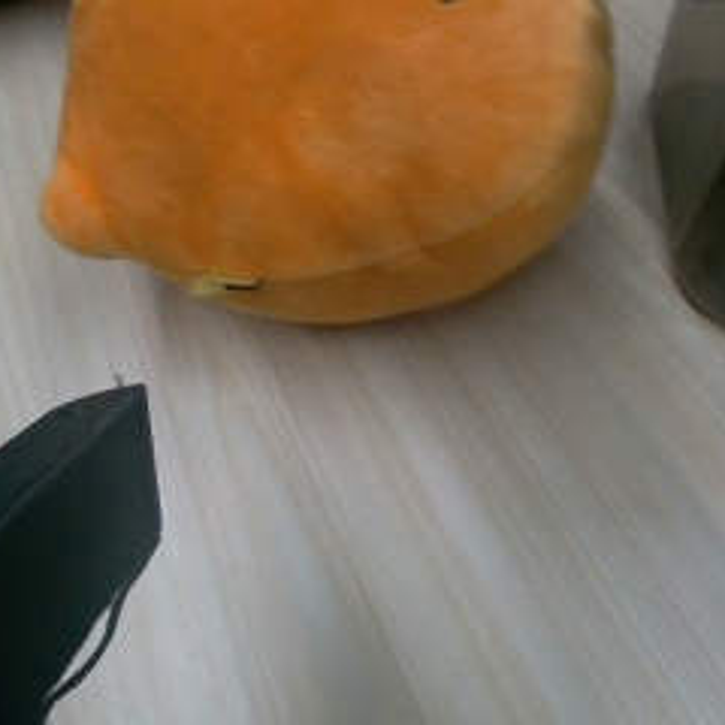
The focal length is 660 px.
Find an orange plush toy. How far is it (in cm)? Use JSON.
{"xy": [330, 155], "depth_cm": 14.0}
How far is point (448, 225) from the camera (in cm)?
14.7
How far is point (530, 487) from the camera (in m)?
0.18
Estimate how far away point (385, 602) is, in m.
0.17
